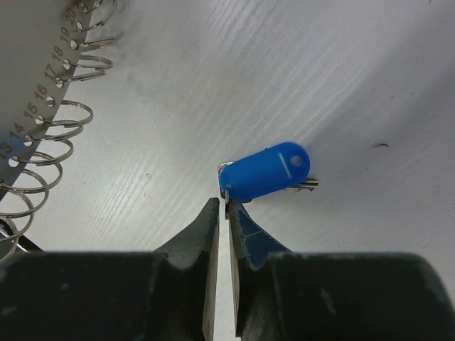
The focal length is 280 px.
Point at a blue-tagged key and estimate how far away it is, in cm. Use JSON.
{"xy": [279, 167], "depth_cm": 13.5}
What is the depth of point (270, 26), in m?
0.114
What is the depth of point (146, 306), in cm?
3.2
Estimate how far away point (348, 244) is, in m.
0.147
